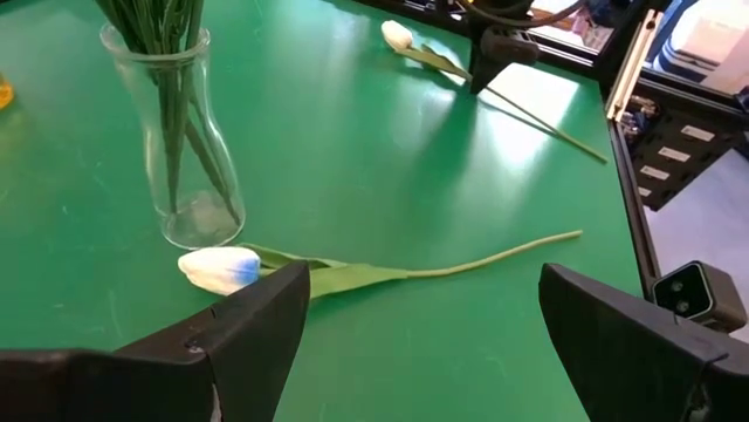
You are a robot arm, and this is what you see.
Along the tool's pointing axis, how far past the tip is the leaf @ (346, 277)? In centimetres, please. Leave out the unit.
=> 14.7
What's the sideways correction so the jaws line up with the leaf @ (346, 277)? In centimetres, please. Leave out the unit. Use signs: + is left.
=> +3.3
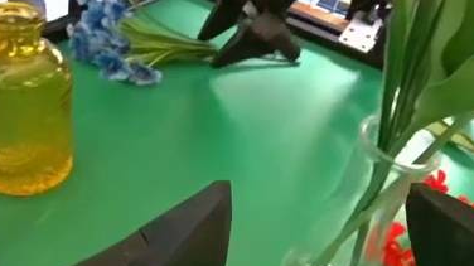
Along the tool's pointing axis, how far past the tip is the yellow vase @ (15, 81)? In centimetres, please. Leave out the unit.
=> 15.3
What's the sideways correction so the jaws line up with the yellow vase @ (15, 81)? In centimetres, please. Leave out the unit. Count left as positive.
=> +17.3
